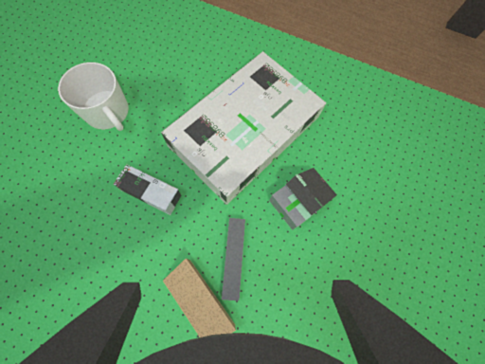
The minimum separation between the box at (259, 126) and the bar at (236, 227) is 2.5 centimetres.
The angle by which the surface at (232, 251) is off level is 0°.
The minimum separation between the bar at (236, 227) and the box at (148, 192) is 8.5 centimetres.
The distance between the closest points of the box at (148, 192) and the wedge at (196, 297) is 7.5 centimetres.
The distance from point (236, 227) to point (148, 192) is 13.8 centimetres.
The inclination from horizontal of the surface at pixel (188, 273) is 40°.
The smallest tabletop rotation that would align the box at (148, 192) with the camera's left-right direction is 26°.
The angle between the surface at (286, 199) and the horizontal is 0°.
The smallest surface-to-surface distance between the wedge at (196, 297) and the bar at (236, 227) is 0.5 centimetres.
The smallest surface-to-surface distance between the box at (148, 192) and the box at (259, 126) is 4.0 centimetres.
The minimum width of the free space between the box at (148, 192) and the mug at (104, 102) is 6.2 centimetres.
